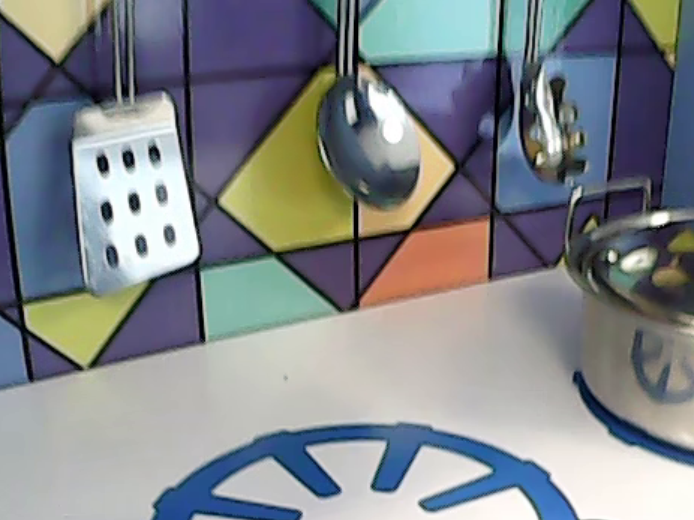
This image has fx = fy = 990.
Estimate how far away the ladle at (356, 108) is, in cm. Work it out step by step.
Actual span ≈ 2.7 cm
Endpoints: (318, 126), (395, 92)
Span in the image = √((395 − 318)² + (126 − 92)²) = 84 px
Distance from the camera = focal length × actual span ÷ span in the image = 990 × 2.7 ÷ 84 = 31.8 cm
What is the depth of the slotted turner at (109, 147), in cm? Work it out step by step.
Actual span ≈ 3.0 cm
Endpoints: (72, 151), (178, 140)
Span in the image = √((178 − 72)² + (151 − 140)²) = 107 px
Distance from the camera = focal length × actual span ÷ span in the image = 990 × 3.0 ÷ 107 = 27.8 cm
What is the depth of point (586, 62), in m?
0.377
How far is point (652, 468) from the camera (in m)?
0.260
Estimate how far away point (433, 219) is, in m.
0.362
